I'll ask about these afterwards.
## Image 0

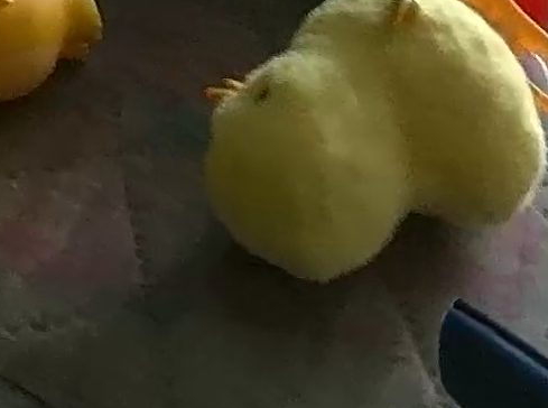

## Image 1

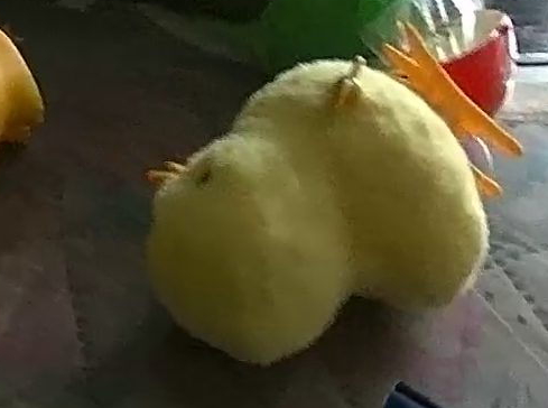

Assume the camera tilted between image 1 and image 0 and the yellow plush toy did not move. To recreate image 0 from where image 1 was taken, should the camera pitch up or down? Down
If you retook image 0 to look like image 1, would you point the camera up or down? Up
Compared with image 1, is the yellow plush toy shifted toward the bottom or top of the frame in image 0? Top
